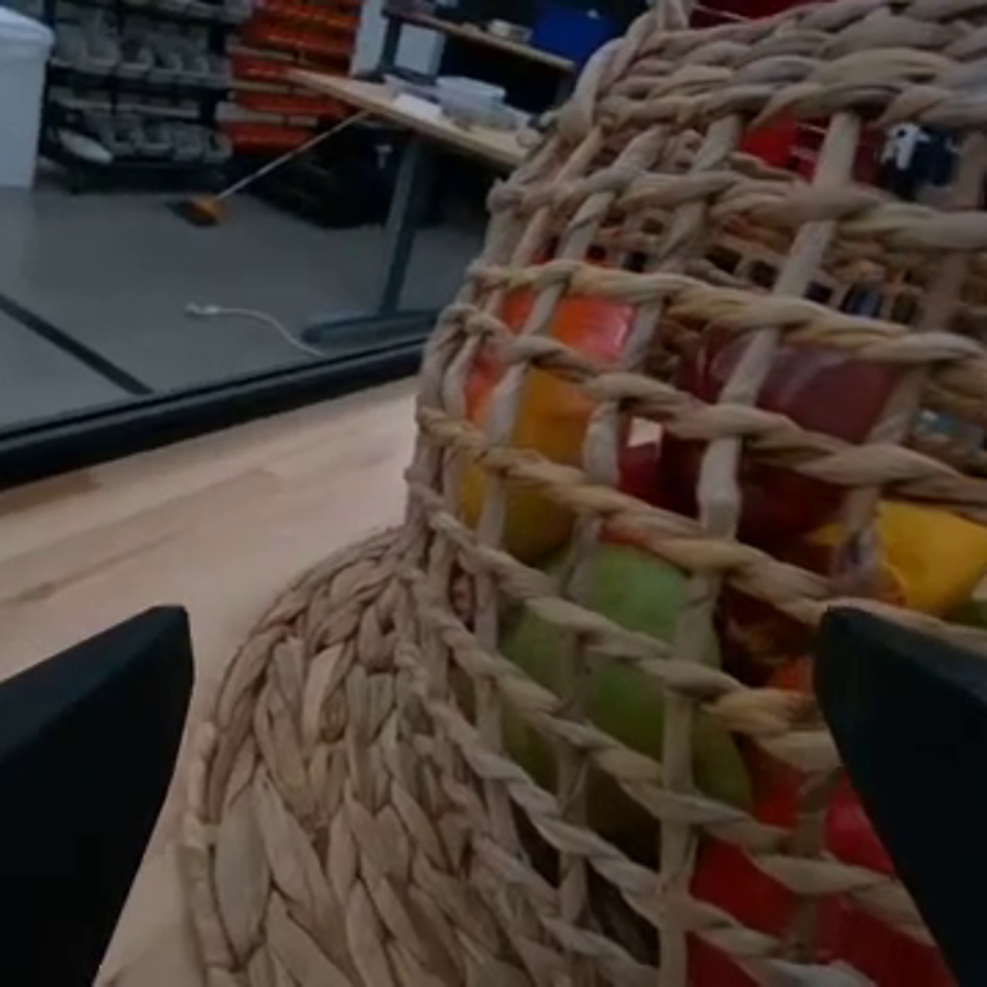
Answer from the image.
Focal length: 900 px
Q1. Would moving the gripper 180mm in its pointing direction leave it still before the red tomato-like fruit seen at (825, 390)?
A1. Nope.

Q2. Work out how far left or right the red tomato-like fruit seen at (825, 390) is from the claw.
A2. Right: 0.065m.

